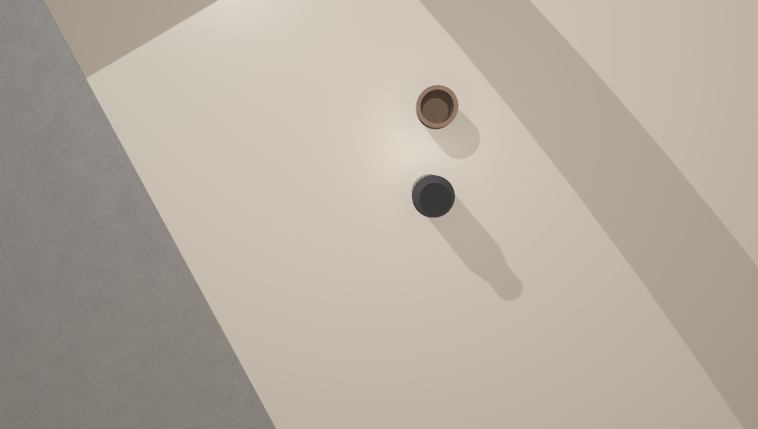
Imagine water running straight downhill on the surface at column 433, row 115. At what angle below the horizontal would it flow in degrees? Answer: 0
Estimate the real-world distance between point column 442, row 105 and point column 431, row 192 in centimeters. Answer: 16.4
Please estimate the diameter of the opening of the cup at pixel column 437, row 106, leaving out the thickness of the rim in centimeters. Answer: 3.8
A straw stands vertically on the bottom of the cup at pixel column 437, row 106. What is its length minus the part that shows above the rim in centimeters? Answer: 3.9
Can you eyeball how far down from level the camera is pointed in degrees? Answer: 83
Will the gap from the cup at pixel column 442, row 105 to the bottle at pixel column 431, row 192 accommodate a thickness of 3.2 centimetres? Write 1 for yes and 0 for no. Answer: 1
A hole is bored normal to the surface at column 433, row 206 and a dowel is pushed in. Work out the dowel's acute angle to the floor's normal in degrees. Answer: 0
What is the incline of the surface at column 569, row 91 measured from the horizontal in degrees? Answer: 0
